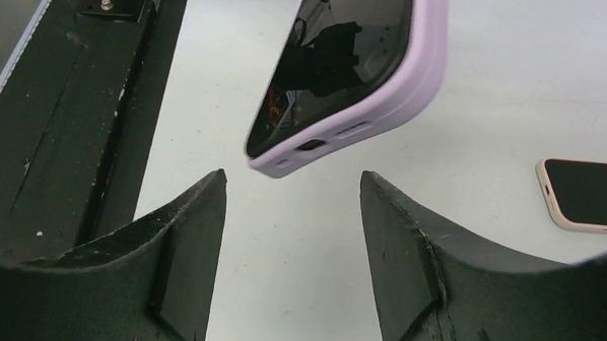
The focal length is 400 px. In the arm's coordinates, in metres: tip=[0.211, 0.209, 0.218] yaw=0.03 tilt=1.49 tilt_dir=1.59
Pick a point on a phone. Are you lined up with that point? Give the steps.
Phone: pixel (579, 191)
Where the gripper would land if lowered straight down: (263, 300)
Error right in the image ≈ 0.299 m
Error up in the image ≈ 0.100 m
Image right, in the arm's axes = (cos(yaw), sin(yaw)) = (cos(0.03), sin(0.03)) = (1.000, 0.030)
Image up, in the arm's axes = (-sin(yaw), cos(yaw)) = (-0.030, 1.000)
Move = error right * image right + error up * image up = 0.299 * (1.000, 0.030) + 0.100 * (-0.030, 1.000) = (0.296, 0.109) m
New position = tip + move = (0.211, 0.209) + (0.296, 0.109) = (0.507, 0.318) m
Distance to move = sqrt(0.296^2 + 0.109^2) = 0.315 m
Lined up (within 0.02 m)? 0.315 >= 0.02, so no
